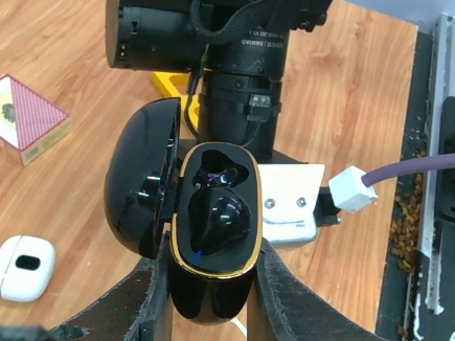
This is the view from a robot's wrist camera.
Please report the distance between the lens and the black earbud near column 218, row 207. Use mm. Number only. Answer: 108
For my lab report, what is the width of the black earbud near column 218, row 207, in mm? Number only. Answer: 15
